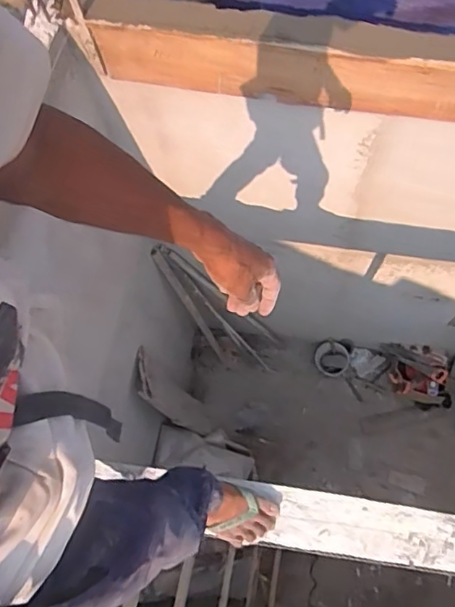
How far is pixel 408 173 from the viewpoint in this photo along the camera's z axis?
7.380 ft

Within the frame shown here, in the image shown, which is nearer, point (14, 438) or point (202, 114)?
point (14, 438)

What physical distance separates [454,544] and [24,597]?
104.3 cm

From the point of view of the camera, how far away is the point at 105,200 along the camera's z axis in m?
0.480

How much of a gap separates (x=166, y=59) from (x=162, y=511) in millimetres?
1553

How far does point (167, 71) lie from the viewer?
1919mm

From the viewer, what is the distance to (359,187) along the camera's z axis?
2.421 meters

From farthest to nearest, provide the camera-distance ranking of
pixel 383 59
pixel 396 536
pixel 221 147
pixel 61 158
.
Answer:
pixel 221 147, pixel 383 59, pixel 396 536, pixel 61 158

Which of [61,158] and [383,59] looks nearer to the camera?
[61,158]

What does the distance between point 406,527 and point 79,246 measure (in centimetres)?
156.0

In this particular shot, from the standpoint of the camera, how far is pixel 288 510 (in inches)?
51.31

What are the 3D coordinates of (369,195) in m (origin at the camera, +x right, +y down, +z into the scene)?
(0.670, -0.520, 2.468)

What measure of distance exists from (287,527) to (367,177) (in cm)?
156.4

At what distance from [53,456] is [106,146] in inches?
10.25

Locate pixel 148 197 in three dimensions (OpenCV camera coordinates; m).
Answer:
(-0.071, -0.103, 0.511)

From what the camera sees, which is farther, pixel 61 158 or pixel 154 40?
pixel 154 40

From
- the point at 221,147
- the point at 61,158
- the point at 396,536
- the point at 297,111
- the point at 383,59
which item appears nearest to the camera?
the point at 61,158

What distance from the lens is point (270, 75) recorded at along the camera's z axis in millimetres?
1820

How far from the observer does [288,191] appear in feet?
8.386

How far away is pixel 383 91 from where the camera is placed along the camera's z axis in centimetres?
177.7

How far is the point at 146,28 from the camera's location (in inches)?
68.14

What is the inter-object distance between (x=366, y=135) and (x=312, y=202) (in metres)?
0.624

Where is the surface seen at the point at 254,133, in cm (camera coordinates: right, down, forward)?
(11.6, -70.9, 216.4)
